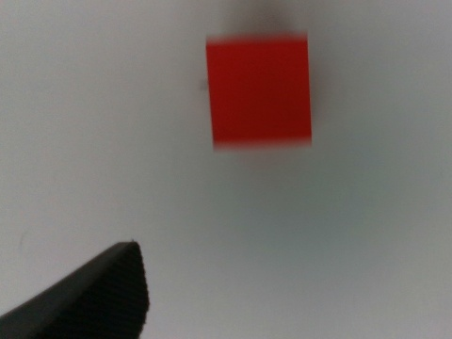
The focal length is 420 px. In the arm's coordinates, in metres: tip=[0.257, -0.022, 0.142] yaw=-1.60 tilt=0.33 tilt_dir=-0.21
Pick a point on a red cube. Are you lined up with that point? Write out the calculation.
Red cube: at (257, 64)
Where the gripper would land: (289, 216)
Offset right in the picture ~ -0.018 m
Offset up in the picture ~ 0.078 m
Picture right, in the arm's axes = (cos(yaw), sin(yaw)) = (cos(-1.60), sin(-1.60)) = (-0.029, -1.000)
Picture up, in the arm's axes = (-sin(yaw), cos(yaw)) = (1.000, -0.029)
Move = offset right * picture right + offset up * picture up = -0.018 * (-0.029, -1.000) + 0.078 * (1.000, -0.029) = (0.079, 0.016) m
Goal = tip + move = (0.257, -0.022) + (0.079, 0.016) = (0.336, -0.006) m
Distance to move = sqrt(0.079**2 + 0.016**2) = 0.081 m
Lined up (within 0.02 m)? 0.081 >= 0.02, so no
